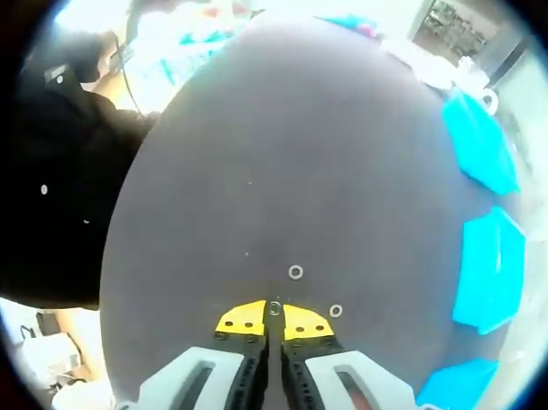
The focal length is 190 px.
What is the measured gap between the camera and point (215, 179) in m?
0.139

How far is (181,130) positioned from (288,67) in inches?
5.37

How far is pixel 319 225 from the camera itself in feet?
0.429

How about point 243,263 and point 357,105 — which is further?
point 357,105

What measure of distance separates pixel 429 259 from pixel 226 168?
190 millimetres

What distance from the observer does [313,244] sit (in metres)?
0.127

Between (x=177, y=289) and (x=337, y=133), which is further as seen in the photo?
(x=337, y=133)

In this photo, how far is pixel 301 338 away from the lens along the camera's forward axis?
6.4cm

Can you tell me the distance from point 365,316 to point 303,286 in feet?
0.183

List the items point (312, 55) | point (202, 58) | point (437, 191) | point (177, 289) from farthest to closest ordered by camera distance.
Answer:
point (202, 58), point (312, 55), point (437, 191), point (177, 289)

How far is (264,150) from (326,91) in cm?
9.7

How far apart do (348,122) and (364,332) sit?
17.9cm

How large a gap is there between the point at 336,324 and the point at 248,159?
140 millimetres

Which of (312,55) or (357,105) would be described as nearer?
(357,105)

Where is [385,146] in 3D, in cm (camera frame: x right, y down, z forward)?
(10.3, -5.6, 15.0)

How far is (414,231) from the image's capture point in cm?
13.0

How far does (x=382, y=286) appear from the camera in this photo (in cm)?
11.9

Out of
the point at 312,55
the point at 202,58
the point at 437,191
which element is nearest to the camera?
the point at 437,191

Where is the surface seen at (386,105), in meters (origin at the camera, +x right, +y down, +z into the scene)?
(0.124, -0.113, 0.165)

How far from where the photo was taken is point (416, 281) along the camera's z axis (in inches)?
4.66

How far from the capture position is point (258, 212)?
133 millimetres

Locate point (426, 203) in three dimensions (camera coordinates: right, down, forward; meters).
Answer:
(0.141, -0.004, 0.136)

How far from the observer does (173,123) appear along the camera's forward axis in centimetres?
15.5
